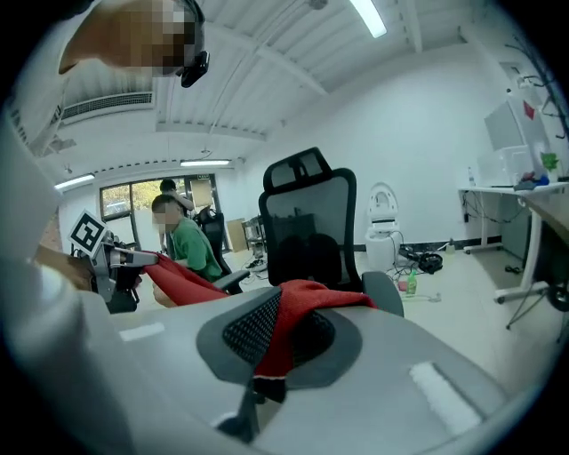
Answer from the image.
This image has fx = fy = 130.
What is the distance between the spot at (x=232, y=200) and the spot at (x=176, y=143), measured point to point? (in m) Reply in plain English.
Roughly 2.0 metres.

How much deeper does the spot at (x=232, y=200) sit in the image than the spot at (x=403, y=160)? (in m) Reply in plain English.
2.4 metres more distance.

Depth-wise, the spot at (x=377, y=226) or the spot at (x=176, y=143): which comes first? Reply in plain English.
The nearer one is the spot at (x=377, y=226).

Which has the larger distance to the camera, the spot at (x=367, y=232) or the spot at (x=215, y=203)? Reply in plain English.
That's the spot at (x=215, y=203).

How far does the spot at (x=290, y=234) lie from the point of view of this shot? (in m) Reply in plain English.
It's roughly 0.6 metres from the lens.

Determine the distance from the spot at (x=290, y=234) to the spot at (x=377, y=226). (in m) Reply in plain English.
approx 1.4 metres

